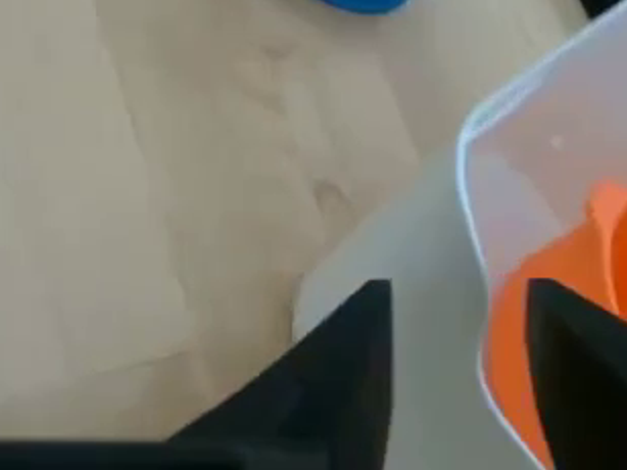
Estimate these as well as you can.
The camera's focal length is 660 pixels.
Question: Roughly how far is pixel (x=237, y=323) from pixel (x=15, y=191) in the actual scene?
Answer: ~0.059 m

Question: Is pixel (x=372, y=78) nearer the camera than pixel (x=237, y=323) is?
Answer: no

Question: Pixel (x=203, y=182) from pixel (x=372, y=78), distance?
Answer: ~0.079 m

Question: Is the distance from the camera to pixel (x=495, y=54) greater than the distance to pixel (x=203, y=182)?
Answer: yes

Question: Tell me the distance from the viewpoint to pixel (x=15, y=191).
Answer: ~0.155 m

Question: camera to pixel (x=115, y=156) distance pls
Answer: ~0.170 m

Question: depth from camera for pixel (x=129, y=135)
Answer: ~0.174 m

